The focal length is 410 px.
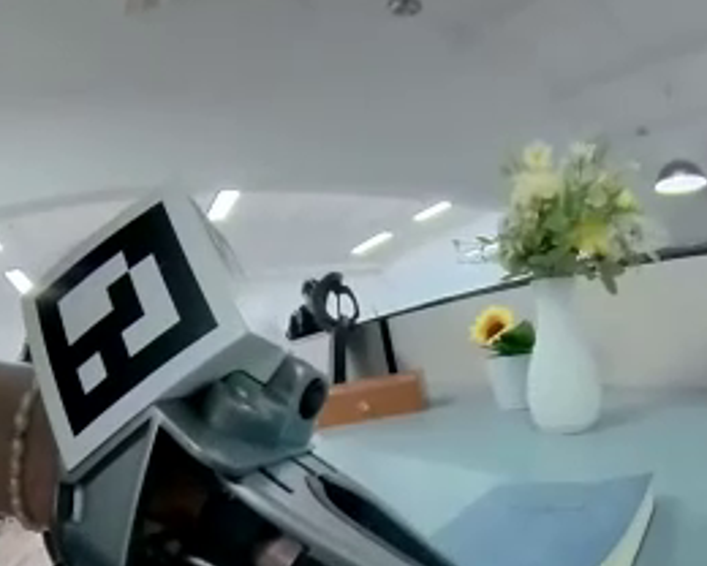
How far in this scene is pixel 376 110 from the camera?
10.727 feet

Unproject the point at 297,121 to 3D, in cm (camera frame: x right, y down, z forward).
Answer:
(-40.7, -108.6, 305.0)

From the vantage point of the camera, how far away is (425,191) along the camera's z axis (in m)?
3.451

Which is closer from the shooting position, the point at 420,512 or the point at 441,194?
the point at 420,512

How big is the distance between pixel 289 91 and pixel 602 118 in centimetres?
308.7

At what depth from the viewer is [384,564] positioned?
103mm

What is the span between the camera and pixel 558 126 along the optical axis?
3962mm

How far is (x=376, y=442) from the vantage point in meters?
0.620

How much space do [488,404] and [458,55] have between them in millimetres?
3588

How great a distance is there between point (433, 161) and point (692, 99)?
9.222ft

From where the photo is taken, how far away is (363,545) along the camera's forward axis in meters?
0.109

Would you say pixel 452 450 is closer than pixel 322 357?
Yes

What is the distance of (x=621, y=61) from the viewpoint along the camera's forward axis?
340.9 centimetres

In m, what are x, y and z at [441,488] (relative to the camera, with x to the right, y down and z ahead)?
(0.074, 0.193, 0.357)

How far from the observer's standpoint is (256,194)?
301.5 cm

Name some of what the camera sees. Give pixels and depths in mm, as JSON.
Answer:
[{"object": "notebook", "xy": [542, 523], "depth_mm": 220}]

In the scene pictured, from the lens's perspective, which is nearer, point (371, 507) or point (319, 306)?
point (371, 507)

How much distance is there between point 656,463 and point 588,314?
50.0cm
